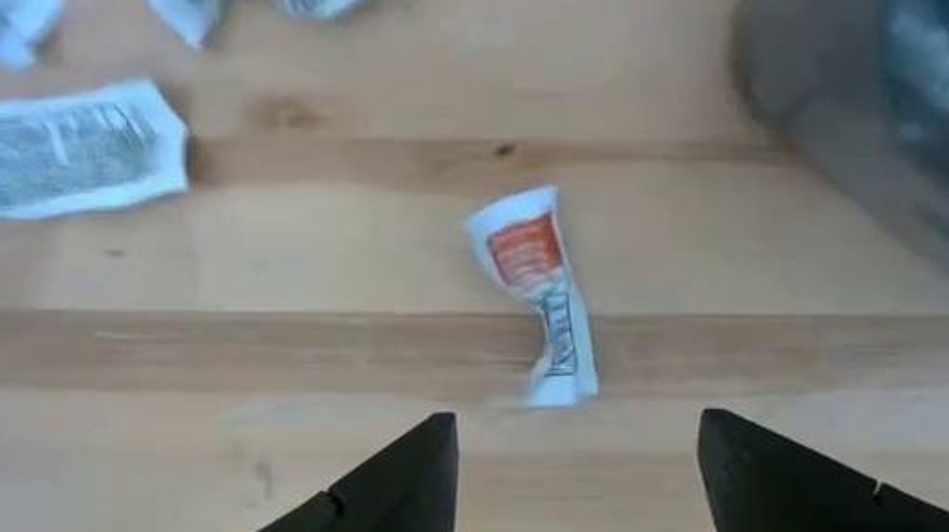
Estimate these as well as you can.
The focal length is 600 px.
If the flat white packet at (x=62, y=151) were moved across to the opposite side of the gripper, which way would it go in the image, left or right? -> right
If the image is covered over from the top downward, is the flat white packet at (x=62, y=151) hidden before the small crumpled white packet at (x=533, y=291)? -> yes
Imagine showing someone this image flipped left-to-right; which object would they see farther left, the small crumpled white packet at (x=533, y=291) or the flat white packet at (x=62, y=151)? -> the small crumpled white packet
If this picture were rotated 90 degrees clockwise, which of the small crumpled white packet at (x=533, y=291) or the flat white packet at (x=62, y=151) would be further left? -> the small crumpled white packet
